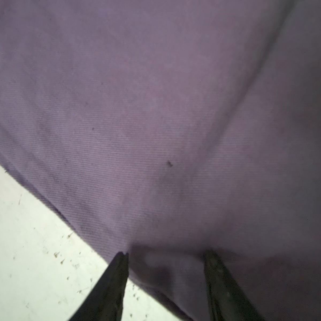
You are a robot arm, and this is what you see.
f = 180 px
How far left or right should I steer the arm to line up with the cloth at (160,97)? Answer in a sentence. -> The horizontal offset in the image from the tool tip to the cloth at (160,97) is 0.004 m to the left.
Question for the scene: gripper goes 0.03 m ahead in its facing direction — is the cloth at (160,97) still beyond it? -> Yes.
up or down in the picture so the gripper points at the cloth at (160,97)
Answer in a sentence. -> In the camera picture, the jaws need to travel toward the cloth at (160,97) by going up.
